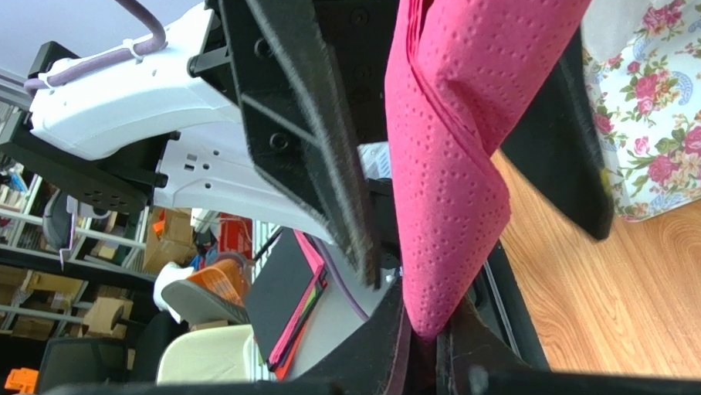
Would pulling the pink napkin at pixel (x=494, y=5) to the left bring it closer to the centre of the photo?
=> yes
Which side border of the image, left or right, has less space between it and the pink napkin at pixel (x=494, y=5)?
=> right
